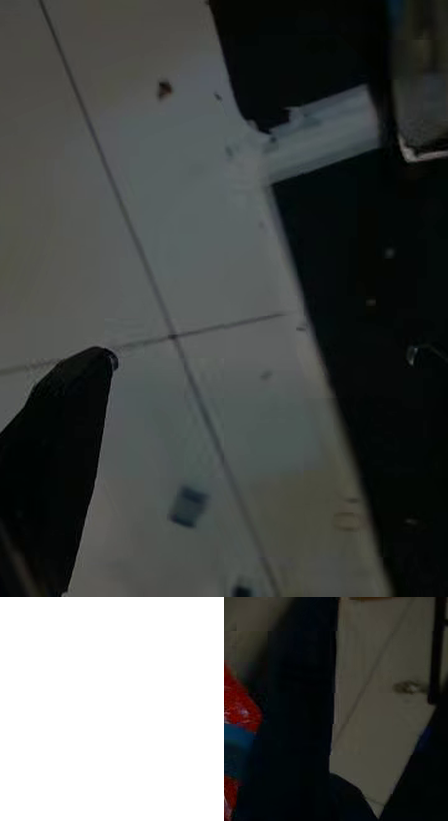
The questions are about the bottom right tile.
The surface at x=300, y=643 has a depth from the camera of 3 inches.
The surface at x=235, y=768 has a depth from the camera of 4 inches.
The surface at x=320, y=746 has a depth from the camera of 3 inches.
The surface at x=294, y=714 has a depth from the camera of 3 inches.
